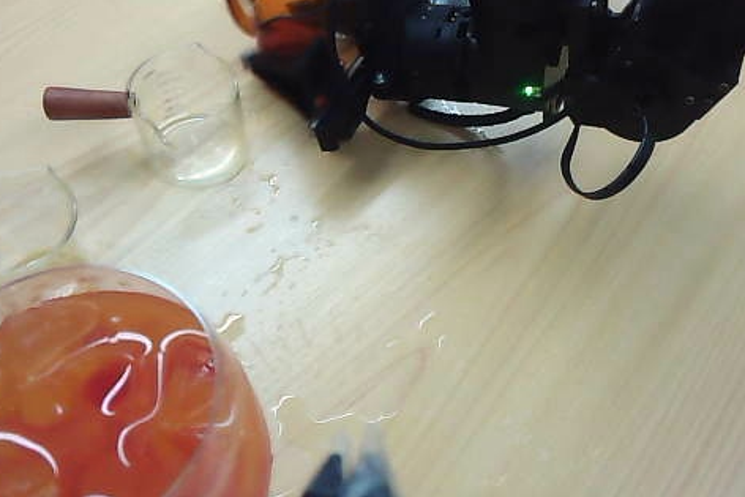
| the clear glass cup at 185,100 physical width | 2.6 inches |
